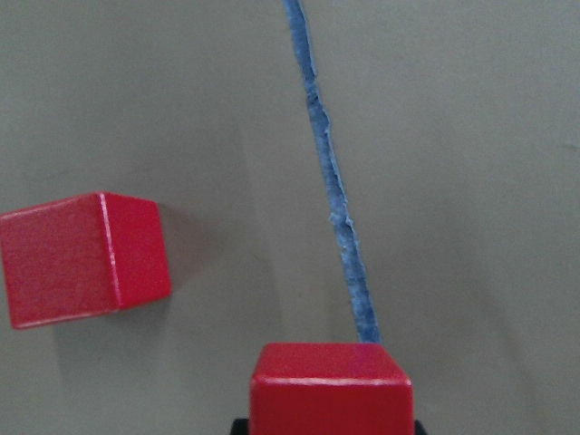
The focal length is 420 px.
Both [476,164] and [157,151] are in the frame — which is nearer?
[476,164]

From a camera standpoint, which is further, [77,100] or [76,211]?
[77,100]

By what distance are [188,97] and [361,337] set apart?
0.149m

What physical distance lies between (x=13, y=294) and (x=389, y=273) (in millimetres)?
163

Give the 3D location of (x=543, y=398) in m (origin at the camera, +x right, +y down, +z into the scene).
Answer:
(0.112, 0.081, 0.185)

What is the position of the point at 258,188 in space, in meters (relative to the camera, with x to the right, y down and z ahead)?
(-0.016, -0.014, 0.210)

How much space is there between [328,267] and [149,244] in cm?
8.6

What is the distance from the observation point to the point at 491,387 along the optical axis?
0.189 m

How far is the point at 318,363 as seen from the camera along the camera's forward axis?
0.135m

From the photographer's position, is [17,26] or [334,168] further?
[17,26]

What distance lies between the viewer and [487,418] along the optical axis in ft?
0.618

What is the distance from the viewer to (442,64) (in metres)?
0.199

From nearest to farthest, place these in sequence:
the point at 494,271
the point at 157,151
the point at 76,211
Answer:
the point at 76,211 → the point at 494,271 → the point at 157,151

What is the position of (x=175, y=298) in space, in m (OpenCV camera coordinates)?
(-0.059, 0.042, 0.214)

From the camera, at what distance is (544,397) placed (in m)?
0.185

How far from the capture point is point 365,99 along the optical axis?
0.204 metres

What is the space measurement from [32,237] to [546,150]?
0.227m

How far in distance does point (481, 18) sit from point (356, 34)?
0.193 feet

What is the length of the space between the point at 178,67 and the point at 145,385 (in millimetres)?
165

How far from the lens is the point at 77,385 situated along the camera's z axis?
0.219m

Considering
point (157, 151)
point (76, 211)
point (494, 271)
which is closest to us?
point (76, 211)

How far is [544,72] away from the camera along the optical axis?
193 mm

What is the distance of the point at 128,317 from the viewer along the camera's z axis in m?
0.217
